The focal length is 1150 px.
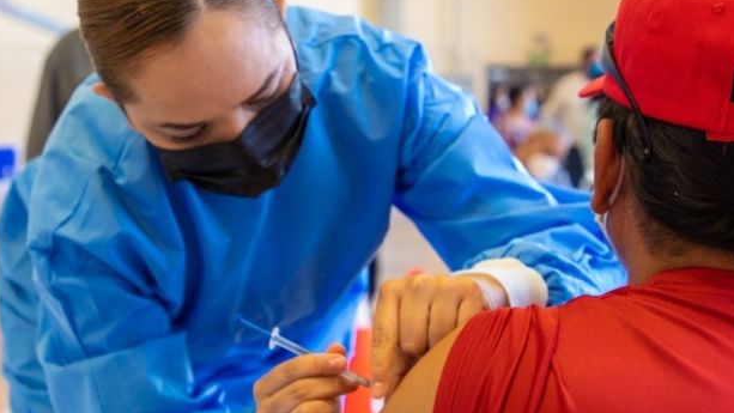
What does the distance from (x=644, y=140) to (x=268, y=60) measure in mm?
429

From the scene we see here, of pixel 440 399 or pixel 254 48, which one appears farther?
pixel 254 48

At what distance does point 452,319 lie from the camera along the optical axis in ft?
3.03

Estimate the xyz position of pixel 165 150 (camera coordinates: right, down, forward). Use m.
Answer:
(-0.21, -0.06, 1.20)

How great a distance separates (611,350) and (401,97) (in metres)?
0.62

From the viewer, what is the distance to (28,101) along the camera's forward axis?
9451 millimetres

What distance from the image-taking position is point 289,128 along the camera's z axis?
4.10 feet

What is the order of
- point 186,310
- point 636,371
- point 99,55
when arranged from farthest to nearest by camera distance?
point 186,310 > point 99,55 > point 636,371

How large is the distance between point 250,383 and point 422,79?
0.44 meters

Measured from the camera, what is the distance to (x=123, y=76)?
1077 mm

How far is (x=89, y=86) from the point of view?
1361 millimetres

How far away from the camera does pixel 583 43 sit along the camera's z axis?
11.0 metres

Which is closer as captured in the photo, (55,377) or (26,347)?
(55,377)

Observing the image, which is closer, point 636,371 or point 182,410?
point 636,371

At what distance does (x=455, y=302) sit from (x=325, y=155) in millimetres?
438

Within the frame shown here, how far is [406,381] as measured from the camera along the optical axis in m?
0.85

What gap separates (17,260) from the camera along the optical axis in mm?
1538

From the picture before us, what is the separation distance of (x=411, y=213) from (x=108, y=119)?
39 cm

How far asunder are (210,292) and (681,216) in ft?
2.14

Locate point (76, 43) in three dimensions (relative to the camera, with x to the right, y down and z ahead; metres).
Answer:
(-0.66, -0.37, 2.59)

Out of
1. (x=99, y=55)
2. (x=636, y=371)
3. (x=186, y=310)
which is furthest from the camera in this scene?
(x=186, y=310)

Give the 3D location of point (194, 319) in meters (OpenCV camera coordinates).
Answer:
(-0.20, 0.13, 1.35)

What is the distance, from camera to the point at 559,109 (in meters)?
6.53
